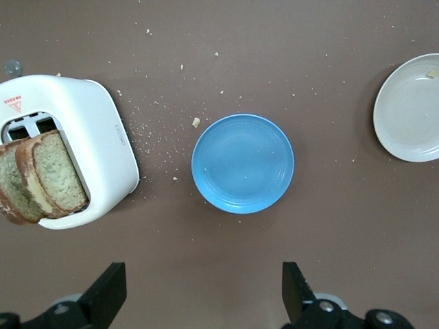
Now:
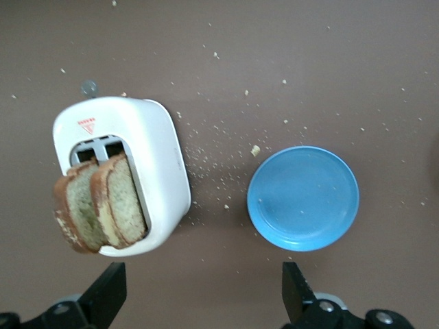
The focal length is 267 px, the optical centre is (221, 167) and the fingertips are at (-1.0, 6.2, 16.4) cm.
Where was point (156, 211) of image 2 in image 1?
[93, 181]
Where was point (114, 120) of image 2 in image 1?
[41, 97]
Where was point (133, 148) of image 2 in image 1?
[64, 123]
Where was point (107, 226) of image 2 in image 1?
[37, 194]
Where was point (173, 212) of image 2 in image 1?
[116, 183]
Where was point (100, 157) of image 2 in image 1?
[32, 135]
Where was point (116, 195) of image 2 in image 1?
[46, 166]
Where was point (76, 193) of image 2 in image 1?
[6, 168]
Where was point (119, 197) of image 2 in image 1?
[51, 169]
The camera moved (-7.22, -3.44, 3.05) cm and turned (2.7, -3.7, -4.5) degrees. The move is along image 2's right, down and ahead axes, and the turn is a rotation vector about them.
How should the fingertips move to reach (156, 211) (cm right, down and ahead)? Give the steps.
Same point in image 1: (93, 181)
Lens distortion: small
Without the rotation = (93, 181) rotated by (-2.7, 3.7, 4.5) degrees = (112, 184)
Shift in x = 112 - 156 = -44 px
Pixels from centre = 112 - 221 = -109 px
Depth = (focal length · move right - pixels from centre · move ahead) / shift = (267 · (-7.22) - (-109) · 3.05) / (-44) = (-1927.74 - (-332.45)) / (-44) = -1595.29 / (-44) = 36.3 cm
Right of the camera = (x - centre x) · depth / focal length = (156 - 221) · 36.3 / 267 = -8.8 cm
Down from the camera = (y - centre y) · depth / focal length = (211 - 167) · 36.3 / 267 = 6.0 cm
From the fingertips = (right, down, depth) - fingertips = (-8.8, 6.0, 36.3) - (-1.0, 6.2, 16.4) = (-7.8, -0.2, 19.9) cm
Between the fingers? no
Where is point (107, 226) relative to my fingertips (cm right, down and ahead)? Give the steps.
Same point in image 1: (37, 194)
Lens distortion: small
Without the rotation = (37, 194) rotated by (-2.7, 3.7, 4.5) degrees = (59, 192)
Shift in x = 59 - 107 = -48 px
Pixels from centre = 59 - 221 = -162 px
Depth = (focal length · move right - pixels from centre · move ahead) / shift = (267 · (-7.22) - (-162) · 3.05) / (-48) = (-1927.74 - (-494.1)) / (-48) = -1433.64 / (-48) = 29.9 cm
Right of the camera ≈ -13.0 cm
Down from the camera ≈ 6.7 cm
From the fingertips = (right, down, depth) - fingertips = (-13.0, 6.7, 29.9) - (-1.0, 6.2, 16.4) = (-12.0, 0.5, 13.5) cm
Between the fingers? no
